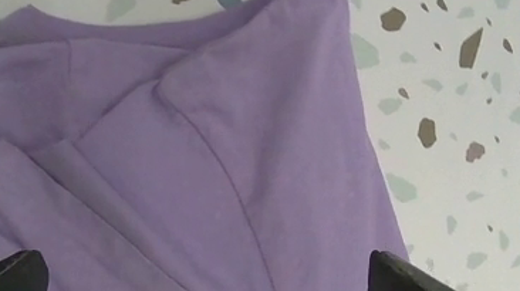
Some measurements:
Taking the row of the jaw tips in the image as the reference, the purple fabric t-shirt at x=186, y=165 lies above it.
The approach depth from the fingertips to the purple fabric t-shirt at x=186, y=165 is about 5 inches.
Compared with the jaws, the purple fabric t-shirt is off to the left.
